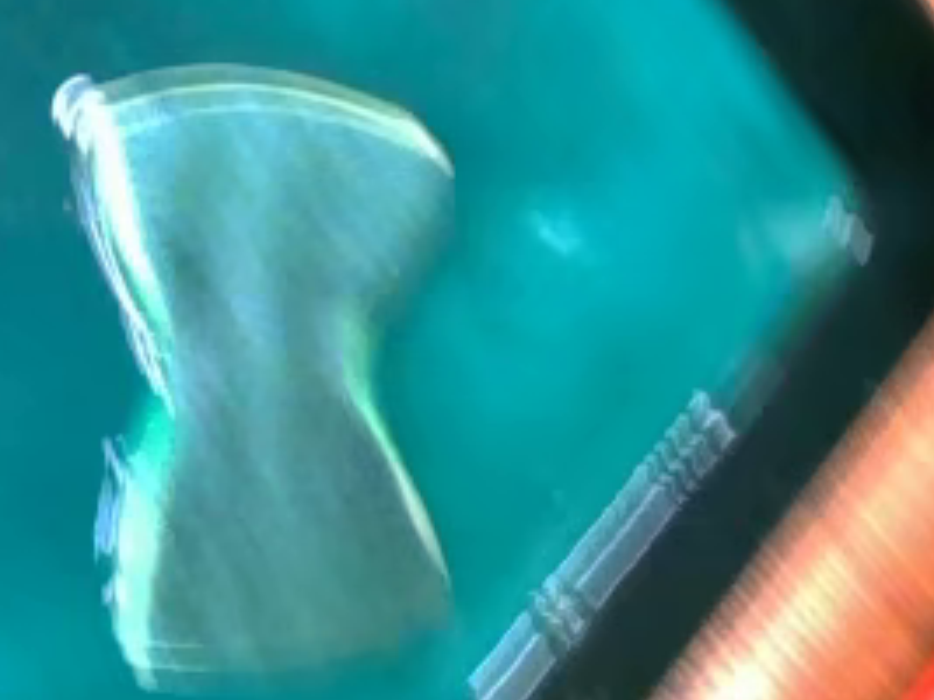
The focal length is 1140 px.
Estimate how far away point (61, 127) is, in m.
0.185
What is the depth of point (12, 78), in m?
0.181
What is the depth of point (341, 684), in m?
0.211
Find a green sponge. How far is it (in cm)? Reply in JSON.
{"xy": [257, 176], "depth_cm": 17.1}
